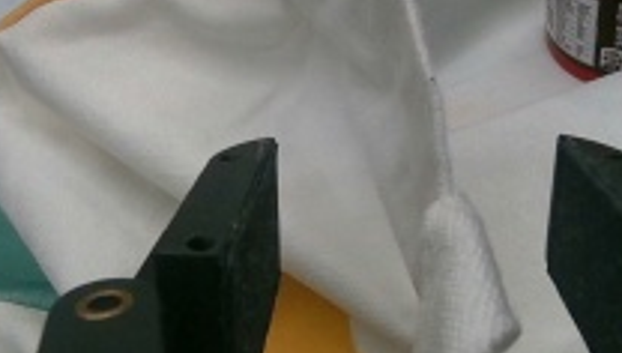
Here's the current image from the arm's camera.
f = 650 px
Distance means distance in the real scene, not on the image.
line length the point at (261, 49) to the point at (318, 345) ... 8 cm.
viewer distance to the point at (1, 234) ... 19 cm.
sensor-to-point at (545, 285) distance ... 13 cm.
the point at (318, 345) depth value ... 16 cm.
